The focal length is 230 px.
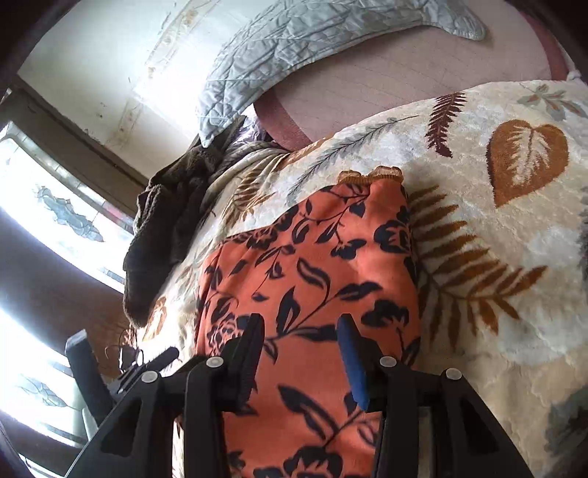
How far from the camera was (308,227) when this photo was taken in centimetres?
20.2

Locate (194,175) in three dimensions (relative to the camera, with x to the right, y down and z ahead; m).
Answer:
(-0.292, -0.235, 0.558)

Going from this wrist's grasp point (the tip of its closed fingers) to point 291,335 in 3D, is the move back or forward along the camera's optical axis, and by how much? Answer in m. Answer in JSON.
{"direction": "forward", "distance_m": 0.025}

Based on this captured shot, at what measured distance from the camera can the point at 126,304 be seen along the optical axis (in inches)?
18.68

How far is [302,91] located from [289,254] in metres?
0.366

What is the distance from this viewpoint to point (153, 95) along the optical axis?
2.028ft

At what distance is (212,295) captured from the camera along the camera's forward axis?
229 millimetres

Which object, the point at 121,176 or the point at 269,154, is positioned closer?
the point at 269,154

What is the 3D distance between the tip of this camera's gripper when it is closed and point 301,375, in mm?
41

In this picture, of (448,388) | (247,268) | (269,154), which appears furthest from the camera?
(269,154)

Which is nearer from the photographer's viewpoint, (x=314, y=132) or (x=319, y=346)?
(x=319, y=346)

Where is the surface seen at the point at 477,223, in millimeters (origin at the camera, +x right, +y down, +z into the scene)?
(158, -32, 150)

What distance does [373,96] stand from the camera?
32.6 cm

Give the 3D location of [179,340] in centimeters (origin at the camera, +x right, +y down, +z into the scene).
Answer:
(-19.9, 13.5, 32.3)

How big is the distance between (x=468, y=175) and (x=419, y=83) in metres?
0.255

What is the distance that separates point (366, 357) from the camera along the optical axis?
0.084 m

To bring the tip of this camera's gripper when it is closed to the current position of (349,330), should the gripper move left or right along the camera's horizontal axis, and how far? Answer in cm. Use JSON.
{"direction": "right", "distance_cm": 2.3}

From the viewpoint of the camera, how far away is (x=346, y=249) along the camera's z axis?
16.9 centimetres

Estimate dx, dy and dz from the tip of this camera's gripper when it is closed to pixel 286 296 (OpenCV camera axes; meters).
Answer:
(-0.010, -0.007, 0.046)

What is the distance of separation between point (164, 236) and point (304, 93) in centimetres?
47.8

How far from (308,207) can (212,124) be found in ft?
1.249

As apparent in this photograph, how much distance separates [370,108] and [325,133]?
0.114 metres

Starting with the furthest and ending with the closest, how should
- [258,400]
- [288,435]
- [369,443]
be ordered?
[258,400] → [288,435] → [369,443]

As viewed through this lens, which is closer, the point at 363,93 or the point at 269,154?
the point at 363,93

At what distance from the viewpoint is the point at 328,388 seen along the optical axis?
122 mm

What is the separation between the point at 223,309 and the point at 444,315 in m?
0.200

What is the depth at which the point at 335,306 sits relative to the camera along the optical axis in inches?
5.84
